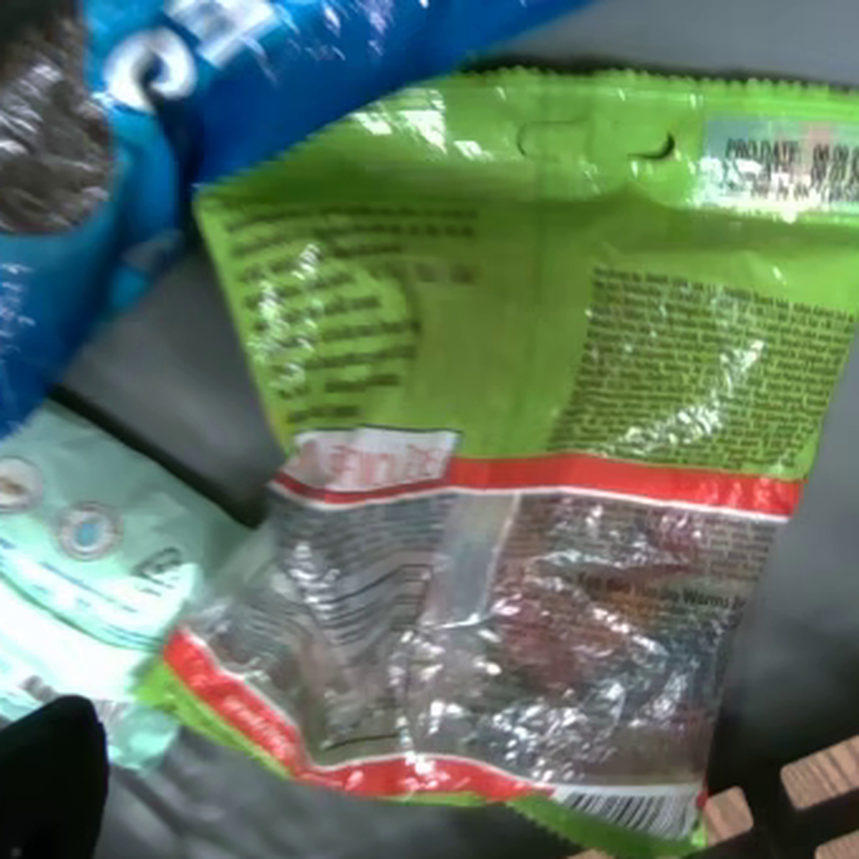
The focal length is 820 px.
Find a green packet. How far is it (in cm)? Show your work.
Pixel: (537, 454)
Endpoints: (419, 799), (590, 71)
Span in pixels = sqrt((590 - 419)^2 + (799 - 71)^2) = 748 px
Real span ≈ 15.4 cm
Depth = focal length * real span / span in pixels = 820 * 15.4 / 748 = 16.9 cm
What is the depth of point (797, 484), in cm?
18.1
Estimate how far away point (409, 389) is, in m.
0.147
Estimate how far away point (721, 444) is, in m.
0.170
